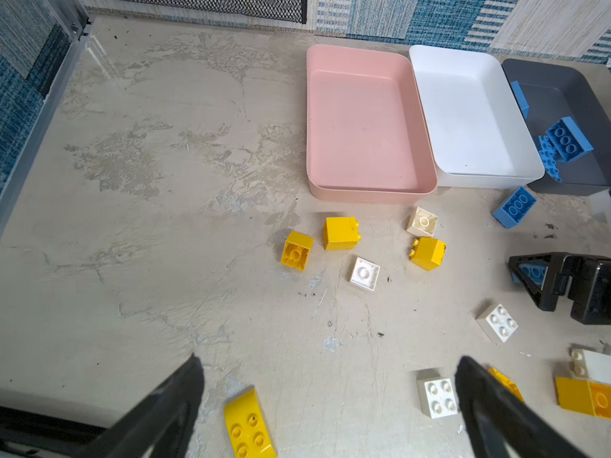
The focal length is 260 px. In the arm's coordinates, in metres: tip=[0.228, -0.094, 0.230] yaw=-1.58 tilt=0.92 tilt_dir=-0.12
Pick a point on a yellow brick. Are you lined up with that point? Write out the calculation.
Yellow brick: at (245, 425)
Where the gripper would land, going straight down: (298, 358)
Error right in the image ~ -0.048 m
Error up in the image ~ -0.053 m
Image right, in the arm's axes = (cos(yaw), sin(yaw)) = (cos(-1.58), sin(-1.58)) = (-0.009, -1.000)
Image up, in the arm's axes = (-sin(yaw), cos(yaw)) = (1.000, -0.009)
Move = error right * image right + error up * image up = -0.048 * (-0.009, -1.000) + (-0.053) * (1.000, -0.009) = (-0.053, 0.048) m
New position = tip + move = (0.228, -0.094) + (-0.053, 0.048) = (0.175, -0.046) m
Length of the move = sqrt((-0.053)**2 + 0.048**2) = 0.072 m
Lined up (within 0.02 m)? 0.072 >= 0.02, so no
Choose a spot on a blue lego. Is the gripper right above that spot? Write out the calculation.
Blue lego: at (513, 208)
Where the gripper would land, going straight down: (298, 358)
Error right in the image ~ 0.314 m
Error up in the image ~ 0.187 m
Image right, in the arm's axes = (cos(yaw), sin(yaw)) = (cos(-1.58), sin(-1.58)) = (-0.009, -1.000)
Image up, in the arm's axes = (-sin(yaw), cos(yaw)) = (1.000, -0.009)
Move = error right * image right + error up * image up = 0.314 * (-0.009, -1.000) + 0.187 * (1.000, -0.009) = (0.184, -0.316) m
New position = tip + move = (0.228, -0.094) + (0.184, -0.316) = (0.412, -0.410) m
Length of the move = sqrt(0.184**2 + (-0.316)**2) = 0.366 m
Lined up (within 0.02 m)? 0.366 >= 0.02, so no
